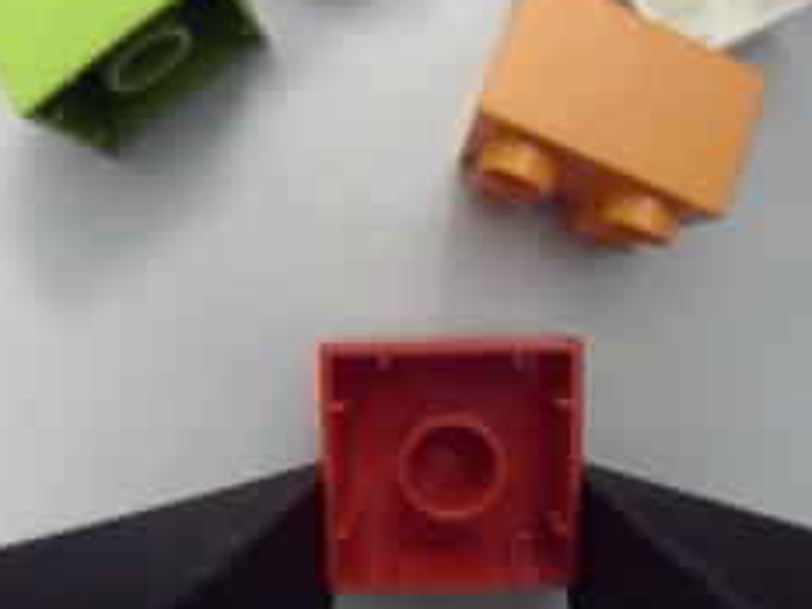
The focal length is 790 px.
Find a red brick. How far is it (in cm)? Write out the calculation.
Position in the image: (453, 456)
Edges: (325, 469), (580, 463)
Size in pixels = √((580 − 325)² + (469 − 463)²) = 255 px
Physical size ≈ 3.0 cm
Distance = focal length × physical size / size in pixels = 790 × 3.0 / 255 = 9.3 cm
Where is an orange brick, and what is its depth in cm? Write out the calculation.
Position in the image: (614, 99)
Edges: (487, 70), (738, 175)
Size in pixels = √((738 − 487)² + (175 − 70)²) = 272 px
Physical size ≈ 3.2 cm
Distance = focal length × physical size / size in pixels = 790 × 3.2 / 272 = 9.3 cm
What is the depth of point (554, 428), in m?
0.093
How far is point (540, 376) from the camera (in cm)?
9.4
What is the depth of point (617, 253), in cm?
11.8
